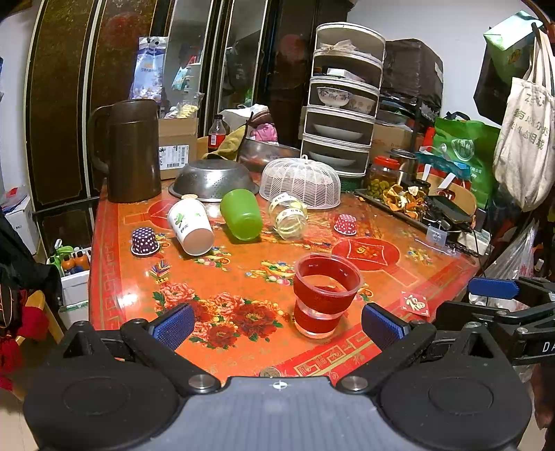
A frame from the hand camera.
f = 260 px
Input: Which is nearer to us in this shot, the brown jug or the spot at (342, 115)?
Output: The brown jug is nearer.
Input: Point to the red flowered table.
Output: (242, 277)
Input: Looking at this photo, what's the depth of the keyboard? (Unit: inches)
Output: I can't answer that: there isn't a keyboard in the photo.
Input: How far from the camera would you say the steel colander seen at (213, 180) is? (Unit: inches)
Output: 24.3in, roughly.
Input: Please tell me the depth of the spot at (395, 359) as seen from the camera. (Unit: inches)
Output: The spot at (395, 359) sits about 2.7in away.
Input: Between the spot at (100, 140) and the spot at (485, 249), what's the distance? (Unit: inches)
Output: The distance is about 40.5in.
